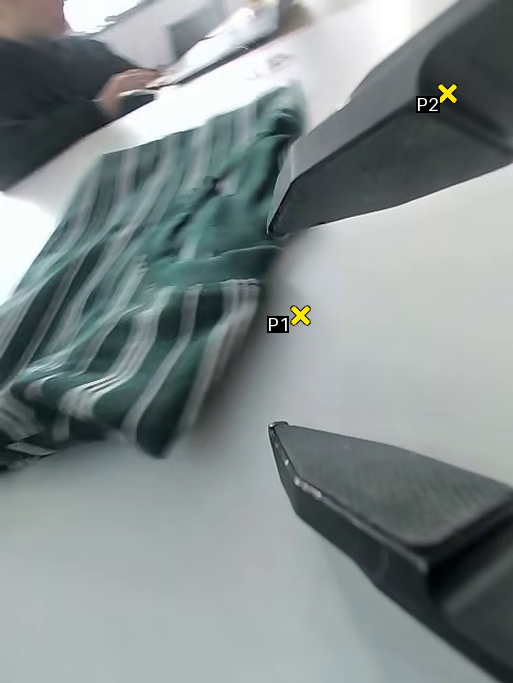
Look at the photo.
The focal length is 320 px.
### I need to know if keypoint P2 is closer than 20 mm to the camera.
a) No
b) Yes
a)

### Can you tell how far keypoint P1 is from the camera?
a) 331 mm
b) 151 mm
b)

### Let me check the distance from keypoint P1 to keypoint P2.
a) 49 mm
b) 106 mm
b)

